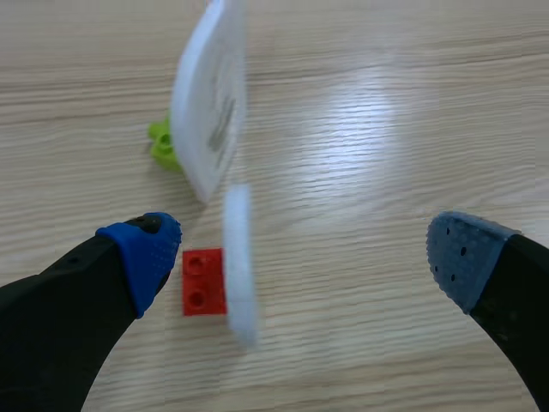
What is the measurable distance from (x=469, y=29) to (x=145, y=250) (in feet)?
0.933

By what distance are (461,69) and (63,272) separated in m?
0.275

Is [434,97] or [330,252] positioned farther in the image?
[434,97]

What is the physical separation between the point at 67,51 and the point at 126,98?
5.3cm

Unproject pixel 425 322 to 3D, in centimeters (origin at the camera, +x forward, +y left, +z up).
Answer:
(19.5, -8.6, -6.4)

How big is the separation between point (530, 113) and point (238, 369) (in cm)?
26.2

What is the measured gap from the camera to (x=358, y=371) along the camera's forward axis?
0.609 feet

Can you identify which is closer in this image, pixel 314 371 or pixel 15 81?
pixel 314 371

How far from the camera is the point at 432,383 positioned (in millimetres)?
187

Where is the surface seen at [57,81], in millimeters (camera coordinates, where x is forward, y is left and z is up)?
(214, 141, 84)

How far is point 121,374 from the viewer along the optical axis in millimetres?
175

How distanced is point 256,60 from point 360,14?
9.0cm

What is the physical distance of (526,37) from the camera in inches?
10.08

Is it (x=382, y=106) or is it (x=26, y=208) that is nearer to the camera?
(x=26, y=208)

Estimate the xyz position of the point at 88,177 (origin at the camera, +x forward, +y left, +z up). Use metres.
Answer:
(0.200, 0.113, 0.021)

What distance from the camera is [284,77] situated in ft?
0.749

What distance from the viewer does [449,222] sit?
0.101m

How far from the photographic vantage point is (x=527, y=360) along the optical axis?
0.077 meters

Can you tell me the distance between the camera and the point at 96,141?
20.6cm

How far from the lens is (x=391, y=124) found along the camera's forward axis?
22.7cm

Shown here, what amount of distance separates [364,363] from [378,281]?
4.7 cm

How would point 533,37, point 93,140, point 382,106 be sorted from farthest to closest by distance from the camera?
point 533,37, point 382,106, point 93,140

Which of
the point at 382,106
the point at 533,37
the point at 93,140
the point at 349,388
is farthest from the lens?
the point at 533,37
